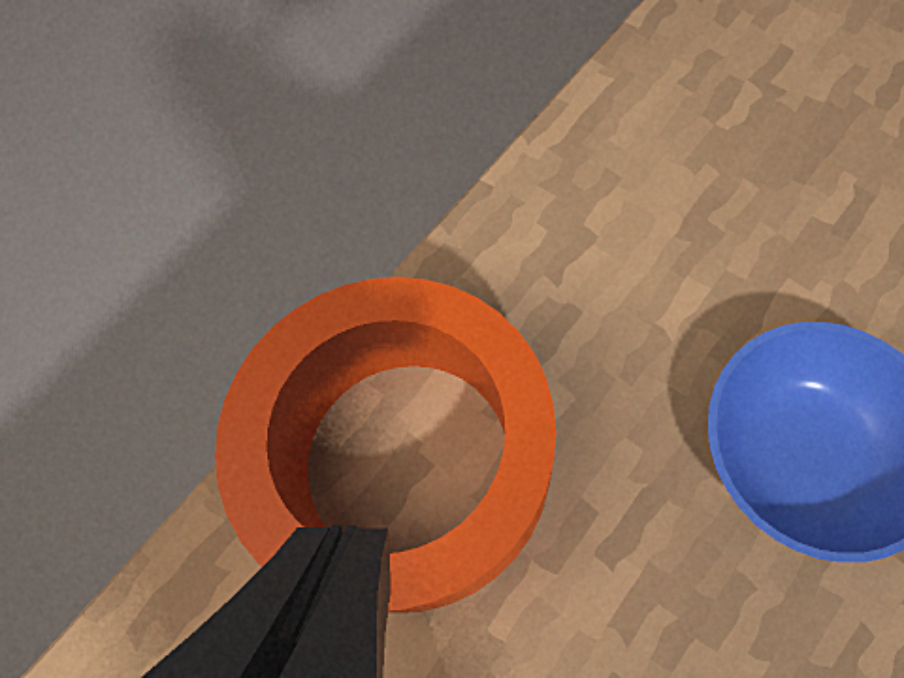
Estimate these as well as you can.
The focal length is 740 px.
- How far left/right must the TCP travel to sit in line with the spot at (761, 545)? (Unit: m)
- To line the gripper up with the spot at (761, 545), it needs to move 0.124 meters right.
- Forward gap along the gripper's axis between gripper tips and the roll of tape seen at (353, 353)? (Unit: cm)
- In the gripper's forward direction, the gap from the tips to the roll of tape seen at (353, 353) measures 11.9 centimeters.
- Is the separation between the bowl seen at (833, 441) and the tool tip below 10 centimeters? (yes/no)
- no
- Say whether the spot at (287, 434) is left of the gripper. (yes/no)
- yes
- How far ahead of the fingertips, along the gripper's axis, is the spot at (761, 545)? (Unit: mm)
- Counting only the direction the gripper points, the spot at (761, 545) is ahead of the jaw tips by 102 millimeters.
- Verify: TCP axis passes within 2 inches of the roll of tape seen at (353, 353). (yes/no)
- yes
